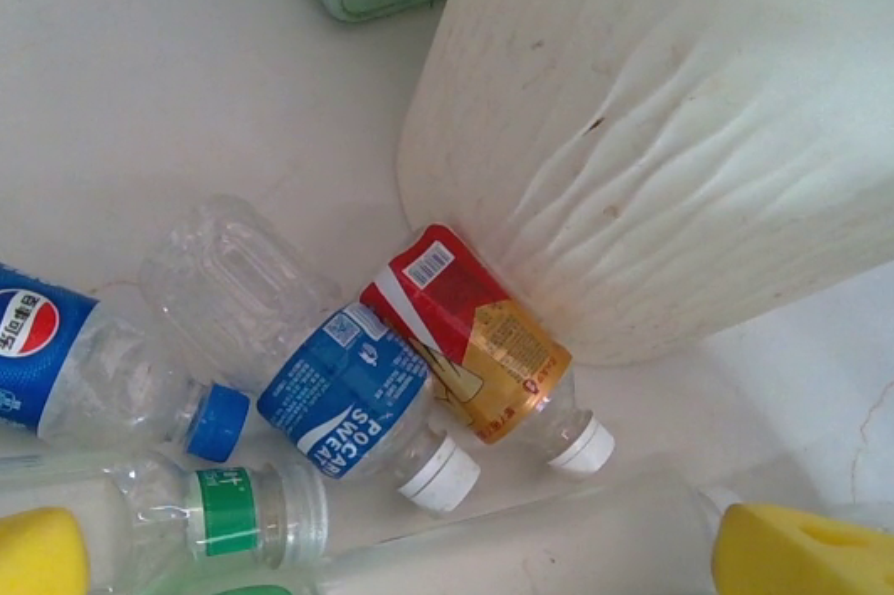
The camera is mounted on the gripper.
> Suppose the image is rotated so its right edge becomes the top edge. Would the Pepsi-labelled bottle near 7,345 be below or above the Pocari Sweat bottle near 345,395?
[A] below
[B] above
A
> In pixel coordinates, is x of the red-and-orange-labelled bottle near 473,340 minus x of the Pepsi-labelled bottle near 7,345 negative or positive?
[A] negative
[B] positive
B
